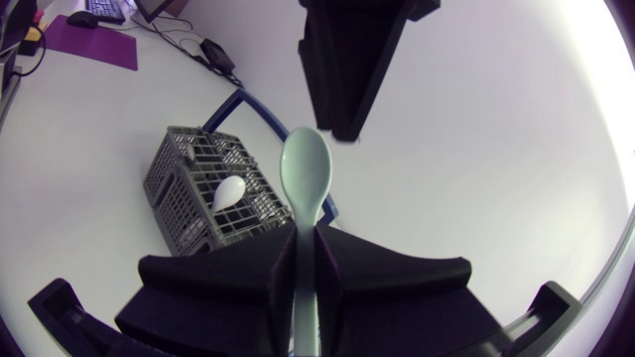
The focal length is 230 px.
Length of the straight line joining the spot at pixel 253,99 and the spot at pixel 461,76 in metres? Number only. 0.709
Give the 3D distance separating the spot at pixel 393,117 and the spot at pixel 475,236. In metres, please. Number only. 0.493
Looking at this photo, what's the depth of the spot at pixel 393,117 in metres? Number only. 0.706
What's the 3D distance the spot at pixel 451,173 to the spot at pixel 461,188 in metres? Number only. 0.062
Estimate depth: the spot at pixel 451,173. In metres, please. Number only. 0.614
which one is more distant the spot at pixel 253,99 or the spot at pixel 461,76 spot at pixel 461,76
